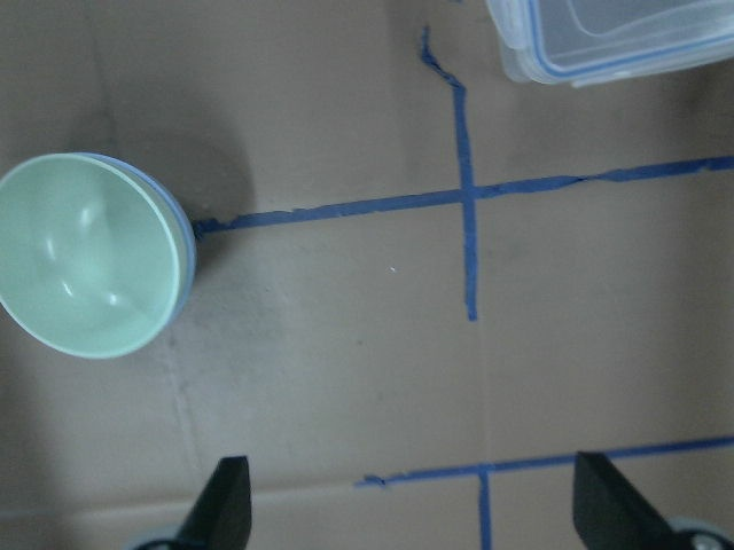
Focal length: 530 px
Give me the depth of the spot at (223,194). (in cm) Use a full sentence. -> The distance from the camera to the spot at (223,194) is 39.8 cm.
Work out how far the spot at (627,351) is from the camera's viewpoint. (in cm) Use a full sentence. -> From where the picture was taken, the spot at (627,351) is about 43.1 cm away.
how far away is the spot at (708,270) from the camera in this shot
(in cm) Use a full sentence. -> The range from the camera to the spot at (708,270) is 41.4 cm.
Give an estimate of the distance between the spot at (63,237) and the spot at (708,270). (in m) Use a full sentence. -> The spot at (63,237) and the spot at (708,270) sit about 0.493 m from each other.
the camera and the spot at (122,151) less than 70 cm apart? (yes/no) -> Yes
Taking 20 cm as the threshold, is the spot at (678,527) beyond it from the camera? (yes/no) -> Yes
